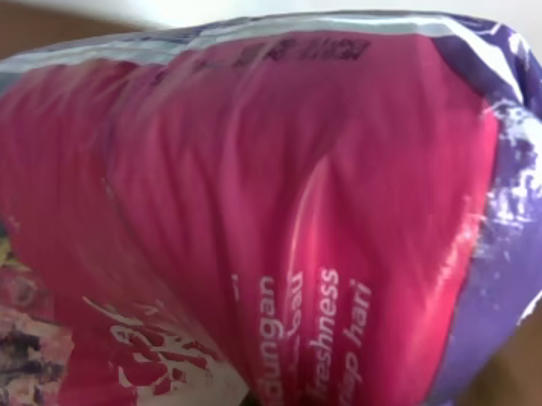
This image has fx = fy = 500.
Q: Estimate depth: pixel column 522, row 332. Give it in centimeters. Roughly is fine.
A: 68 centimeters.
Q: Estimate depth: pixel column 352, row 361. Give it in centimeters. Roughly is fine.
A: 7 centimeters.
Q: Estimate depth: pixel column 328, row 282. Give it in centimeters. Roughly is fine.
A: 7 centimeters.
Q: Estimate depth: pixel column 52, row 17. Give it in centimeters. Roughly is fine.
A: 57 centimeters.
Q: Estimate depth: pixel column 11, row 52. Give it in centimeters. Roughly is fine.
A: 54 centimeters.
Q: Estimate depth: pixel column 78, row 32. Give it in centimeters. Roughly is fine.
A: 57 centimeters.
